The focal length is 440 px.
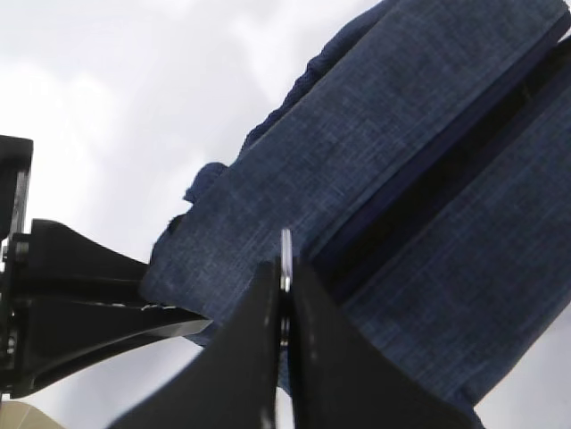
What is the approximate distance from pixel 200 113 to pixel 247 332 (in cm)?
32.0

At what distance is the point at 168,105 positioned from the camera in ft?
1.263

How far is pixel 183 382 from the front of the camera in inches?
2.65

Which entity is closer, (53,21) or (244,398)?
(244,398)

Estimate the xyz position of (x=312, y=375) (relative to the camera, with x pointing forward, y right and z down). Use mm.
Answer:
(69, 4, 28)

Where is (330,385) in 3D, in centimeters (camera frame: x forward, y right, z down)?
(6.6, 0.6, 2.8)

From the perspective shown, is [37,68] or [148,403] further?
[37,68]

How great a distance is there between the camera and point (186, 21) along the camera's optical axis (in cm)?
40.0

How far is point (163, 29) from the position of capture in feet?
1.316

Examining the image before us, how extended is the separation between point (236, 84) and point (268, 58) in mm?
36

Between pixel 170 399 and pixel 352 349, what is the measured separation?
0.104 ft

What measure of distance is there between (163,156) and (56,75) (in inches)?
5.34

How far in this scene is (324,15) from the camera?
1.254 ft

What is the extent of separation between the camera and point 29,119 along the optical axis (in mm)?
402

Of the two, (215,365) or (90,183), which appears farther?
(90,183)

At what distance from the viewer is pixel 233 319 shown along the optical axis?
8.8 centimetres

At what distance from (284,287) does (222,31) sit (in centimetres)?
34.0

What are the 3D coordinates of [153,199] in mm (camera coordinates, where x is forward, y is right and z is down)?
(369, -112, 1)

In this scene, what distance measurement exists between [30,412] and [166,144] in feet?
0.778

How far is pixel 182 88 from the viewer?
1.268 feet

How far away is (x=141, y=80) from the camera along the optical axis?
394 mm
